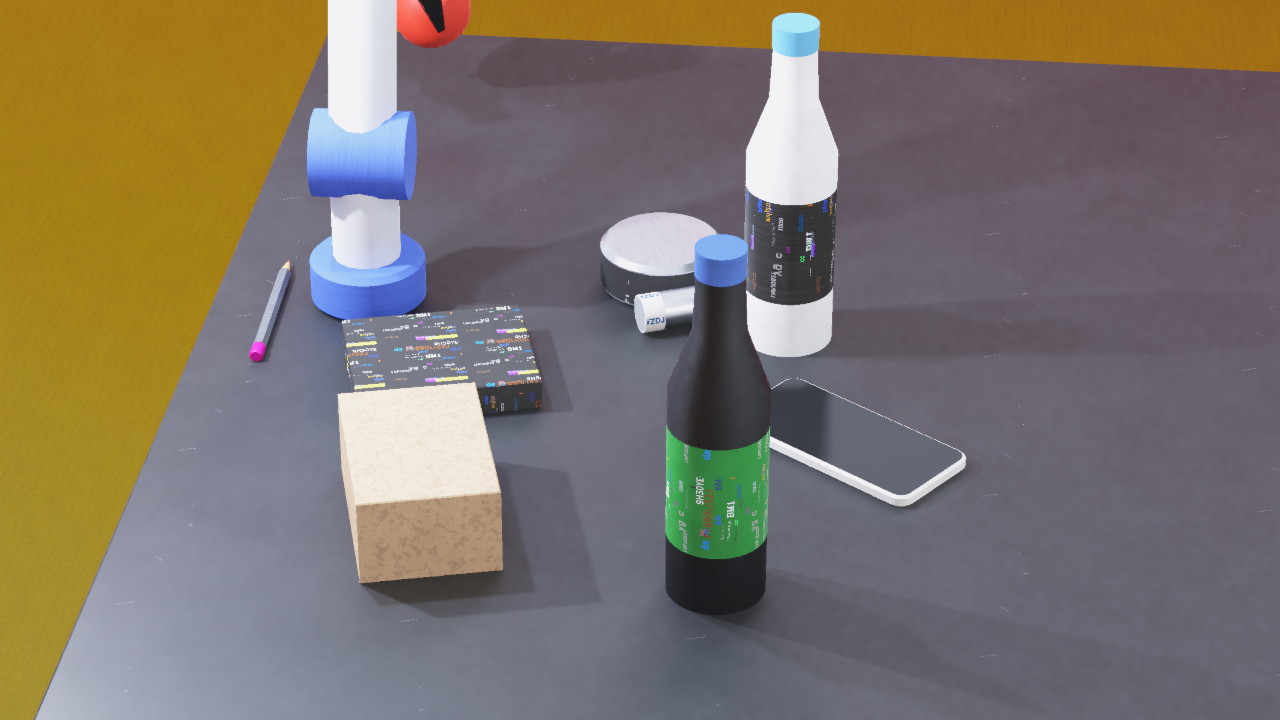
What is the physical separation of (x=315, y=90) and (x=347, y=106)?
0.37m

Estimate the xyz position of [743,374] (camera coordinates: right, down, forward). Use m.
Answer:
(0.059, 0.008, 1.823)

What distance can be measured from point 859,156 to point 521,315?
0.36 meters

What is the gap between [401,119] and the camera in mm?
2138

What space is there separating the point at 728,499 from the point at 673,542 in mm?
52

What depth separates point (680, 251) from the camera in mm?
2200

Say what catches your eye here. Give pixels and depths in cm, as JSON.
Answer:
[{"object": "box", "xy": [420, 483], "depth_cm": 191.2}]

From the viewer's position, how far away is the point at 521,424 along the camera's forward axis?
81.70 inches

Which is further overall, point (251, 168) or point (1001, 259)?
point (251, 168)

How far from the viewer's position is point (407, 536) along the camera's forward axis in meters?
1.91

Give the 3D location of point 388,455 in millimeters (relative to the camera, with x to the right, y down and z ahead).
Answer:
(-151, 58, 1938)

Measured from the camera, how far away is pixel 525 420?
2.08m

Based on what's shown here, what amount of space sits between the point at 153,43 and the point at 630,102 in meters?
2.34

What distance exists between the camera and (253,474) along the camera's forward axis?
202.4 cm

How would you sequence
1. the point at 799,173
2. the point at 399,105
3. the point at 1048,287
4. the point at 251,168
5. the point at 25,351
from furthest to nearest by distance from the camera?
the point at 251,168 > the point at 25,351 > the point at 399,105 > the point at 1048,287 > the point at 799,173

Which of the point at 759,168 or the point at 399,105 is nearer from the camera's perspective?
the point at 759,168

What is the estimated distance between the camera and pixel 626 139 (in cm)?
242.0

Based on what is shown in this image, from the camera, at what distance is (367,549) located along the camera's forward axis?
190.9 cm
